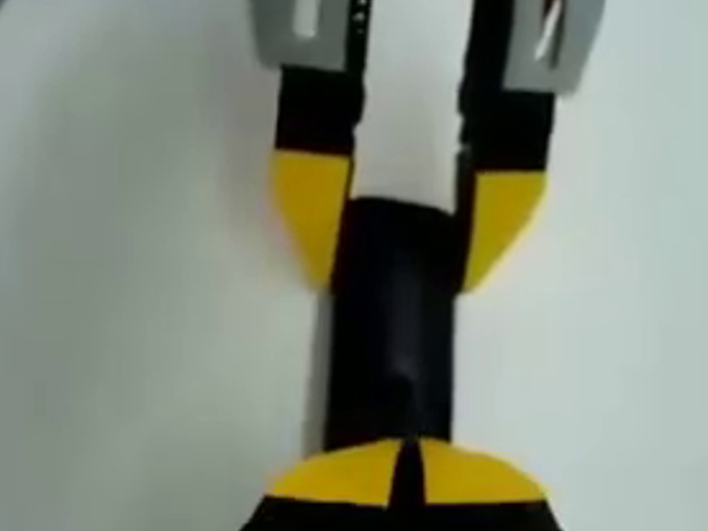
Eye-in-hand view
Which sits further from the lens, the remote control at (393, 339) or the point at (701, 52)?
point at (701, 52)
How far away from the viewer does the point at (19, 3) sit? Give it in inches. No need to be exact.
8
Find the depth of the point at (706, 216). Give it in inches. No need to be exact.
8
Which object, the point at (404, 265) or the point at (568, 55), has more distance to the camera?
point at (404, 265)
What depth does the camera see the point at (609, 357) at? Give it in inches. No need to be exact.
7
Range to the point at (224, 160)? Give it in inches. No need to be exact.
7
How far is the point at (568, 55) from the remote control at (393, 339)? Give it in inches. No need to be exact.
4
